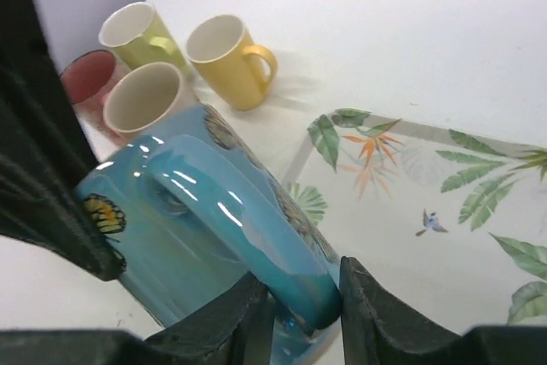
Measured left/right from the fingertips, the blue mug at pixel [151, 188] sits 0.056 m to the left.
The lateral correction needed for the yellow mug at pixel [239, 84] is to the left.
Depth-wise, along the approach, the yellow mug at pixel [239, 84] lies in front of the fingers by 0.364 m.
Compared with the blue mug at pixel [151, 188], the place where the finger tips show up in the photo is lower.
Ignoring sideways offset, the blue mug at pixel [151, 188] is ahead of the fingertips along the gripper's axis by 0.015 m.
